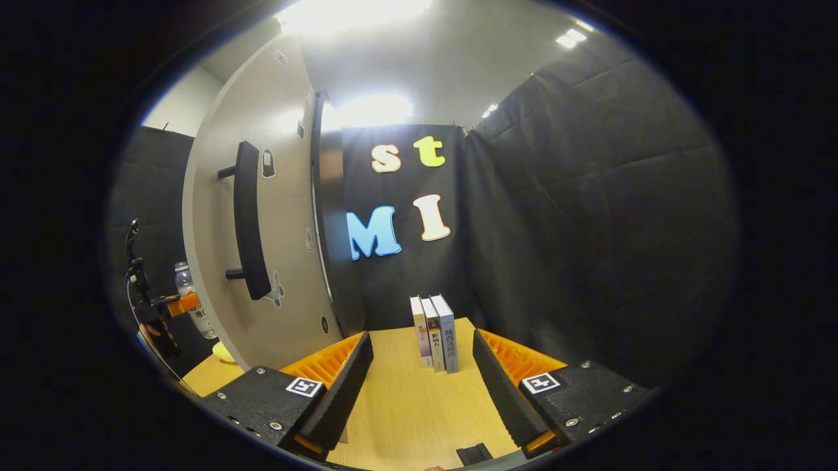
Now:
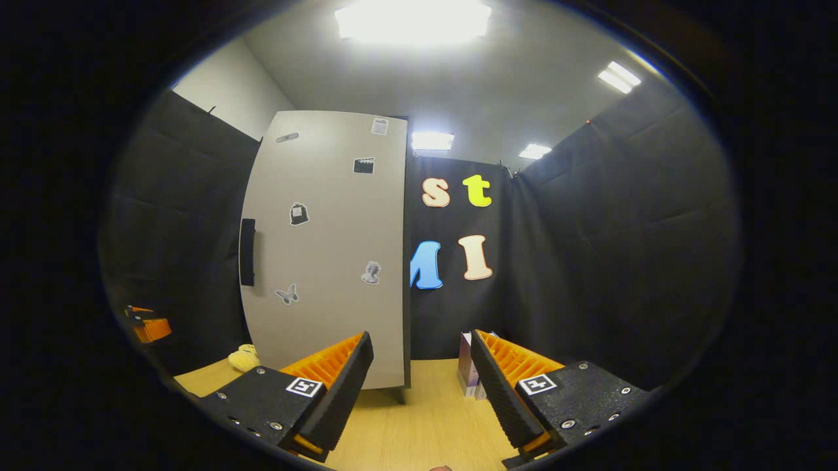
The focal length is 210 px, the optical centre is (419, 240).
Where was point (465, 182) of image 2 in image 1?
[415, 144]
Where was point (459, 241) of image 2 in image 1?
[414, 202]
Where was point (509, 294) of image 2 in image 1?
[470, 251]
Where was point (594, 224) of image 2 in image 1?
[548, 171]
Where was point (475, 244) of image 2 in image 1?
[430, 204]
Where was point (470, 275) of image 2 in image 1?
[427, 235]
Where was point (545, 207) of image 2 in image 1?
[498, 159]
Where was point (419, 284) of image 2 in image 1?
[377, 251]
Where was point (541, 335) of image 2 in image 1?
[509, 293]
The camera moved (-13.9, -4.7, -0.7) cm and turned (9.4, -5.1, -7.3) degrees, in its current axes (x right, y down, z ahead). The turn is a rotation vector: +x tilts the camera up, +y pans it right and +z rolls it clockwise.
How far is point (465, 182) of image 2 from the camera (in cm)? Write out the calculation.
Match in image 1: (415, 144)
Lens distortion: too large to triangulate
Depth ≈ 134.4 cm
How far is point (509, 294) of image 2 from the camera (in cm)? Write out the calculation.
Match in image 1: (470, 251)
Lens distortion: too large to triangulate
Depth ≈ 103.7 cm
